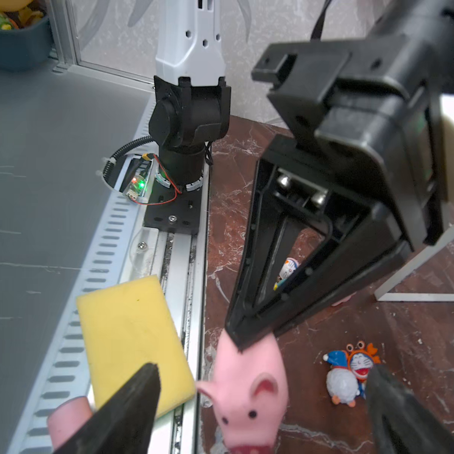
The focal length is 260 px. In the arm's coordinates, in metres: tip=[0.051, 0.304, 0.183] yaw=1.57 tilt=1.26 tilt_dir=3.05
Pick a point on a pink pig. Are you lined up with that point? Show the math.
Pink pig: at (246, 390)
Spot straight below the gripper: (246, 387)
Offset right in the picture ≈ 0.000 m
Offset up in the picture ≈ 0.000 m
Picture right, in the arm's axes = (cos(yaw), sin(yaw)) = (cos(1.57), sin(1.57)) = (0.001, 1.000)
Picture up, in the arm's axes = (-sin(yaw), cos(yaw)) = (-1.000, 0.001)
Move = offset right × picture right + offset up × picture up = 0.000 × (0.001, 1.000) + 0.000 × (-1.000, 0.001) = (0.000, 0.000) m
Goal = tip + move = (0.051, 0.304) + (0.000, 0.000) = (0.051, 0.304) m
Length of the move = √(0.000² + 0.000²) = 0.000 m
Lined up (within 0.02 m)? 0.000 < 0.02, so yes
